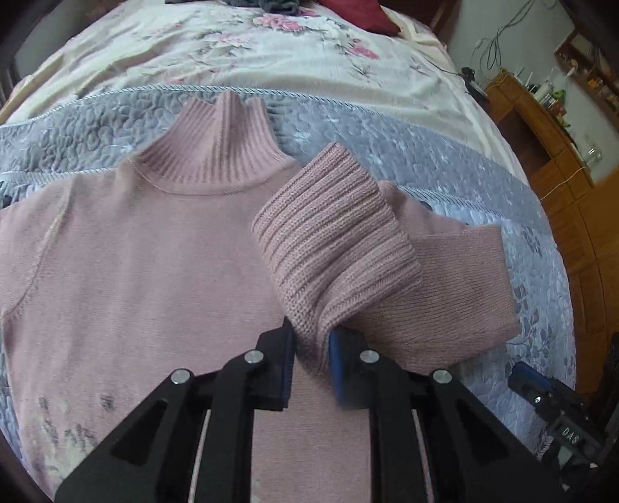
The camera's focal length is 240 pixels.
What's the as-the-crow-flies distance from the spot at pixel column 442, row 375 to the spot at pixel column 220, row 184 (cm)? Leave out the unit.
22.0
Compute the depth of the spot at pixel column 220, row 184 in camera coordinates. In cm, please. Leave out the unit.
20.8
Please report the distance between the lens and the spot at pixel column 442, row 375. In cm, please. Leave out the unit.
6.7
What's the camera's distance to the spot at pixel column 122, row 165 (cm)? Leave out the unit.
17.5
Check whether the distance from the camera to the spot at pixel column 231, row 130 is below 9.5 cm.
No
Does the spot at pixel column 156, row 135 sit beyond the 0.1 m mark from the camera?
Yes
